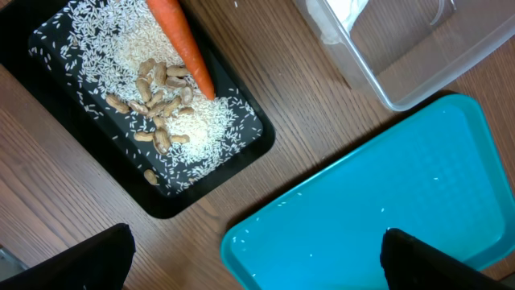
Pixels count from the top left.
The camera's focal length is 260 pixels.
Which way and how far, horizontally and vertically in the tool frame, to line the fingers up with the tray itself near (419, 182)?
24.1 centimeters to the right, 14.7 centimeters down
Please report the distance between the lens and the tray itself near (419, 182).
About 38.6 centimeters
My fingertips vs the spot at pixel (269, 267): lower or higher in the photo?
Higher
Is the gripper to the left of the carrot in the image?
No
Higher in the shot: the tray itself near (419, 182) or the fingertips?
The tray itself near (419, 182)
